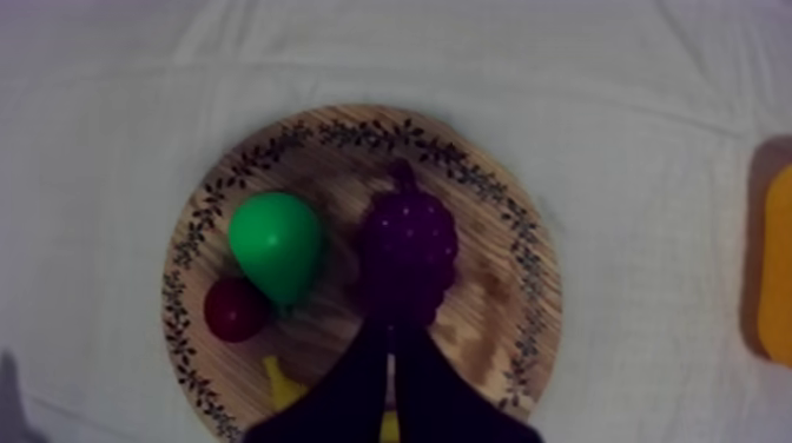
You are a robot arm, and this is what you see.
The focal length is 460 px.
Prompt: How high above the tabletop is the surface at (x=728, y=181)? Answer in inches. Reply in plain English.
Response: Its height is 0.0 in.

